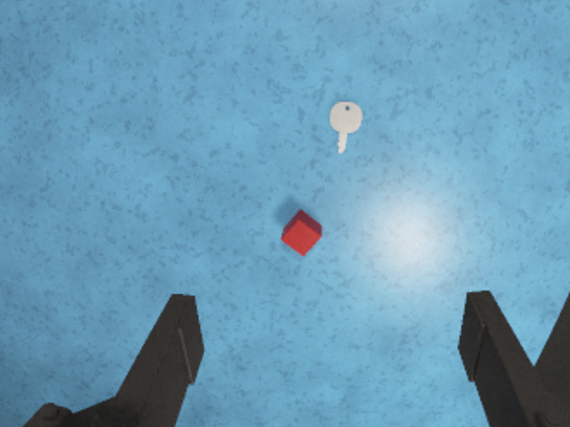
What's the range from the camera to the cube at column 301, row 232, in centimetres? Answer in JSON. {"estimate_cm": 41.9}
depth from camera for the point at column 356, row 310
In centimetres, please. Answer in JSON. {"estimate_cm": 47.3}
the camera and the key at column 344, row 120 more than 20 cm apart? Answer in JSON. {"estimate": true}
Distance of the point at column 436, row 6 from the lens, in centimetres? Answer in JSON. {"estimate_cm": 36.2}
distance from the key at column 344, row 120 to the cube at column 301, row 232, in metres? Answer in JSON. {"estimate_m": 0.103}
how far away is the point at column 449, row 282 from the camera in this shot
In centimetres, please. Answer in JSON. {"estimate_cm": 45.4}
